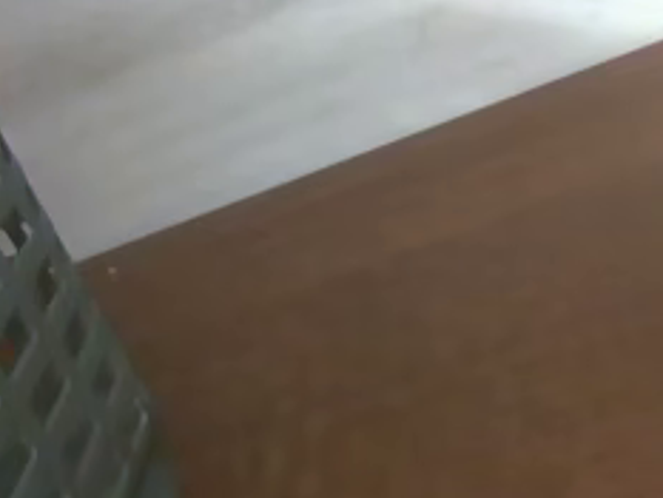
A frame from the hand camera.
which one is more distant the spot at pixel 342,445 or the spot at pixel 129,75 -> The spot at pixel 129,75
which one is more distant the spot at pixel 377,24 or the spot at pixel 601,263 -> The spot at pixel 377,24
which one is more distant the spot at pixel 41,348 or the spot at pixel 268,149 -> The spot at pixel 268,149
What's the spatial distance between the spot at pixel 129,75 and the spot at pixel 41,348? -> 34.9 centimeters
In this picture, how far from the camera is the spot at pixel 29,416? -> 33.3 centimeters
